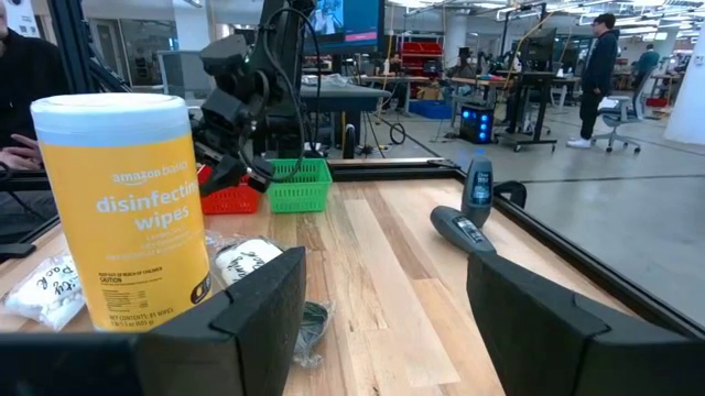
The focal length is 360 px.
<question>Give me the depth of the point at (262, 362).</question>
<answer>Around 7.1 centimeters.</answer>
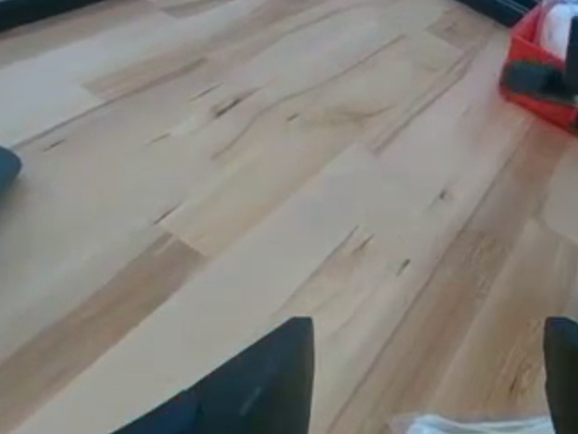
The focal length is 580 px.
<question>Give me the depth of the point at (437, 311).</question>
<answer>Around 31.1 centimeters.</answer>
